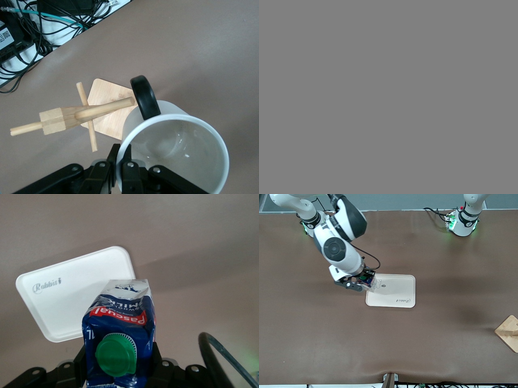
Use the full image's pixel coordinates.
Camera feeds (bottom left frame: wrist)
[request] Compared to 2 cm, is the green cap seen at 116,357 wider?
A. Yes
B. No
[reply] A
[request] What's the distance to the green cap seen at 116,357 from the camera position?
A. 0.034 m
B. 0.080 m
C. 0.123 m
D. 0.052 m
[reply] C
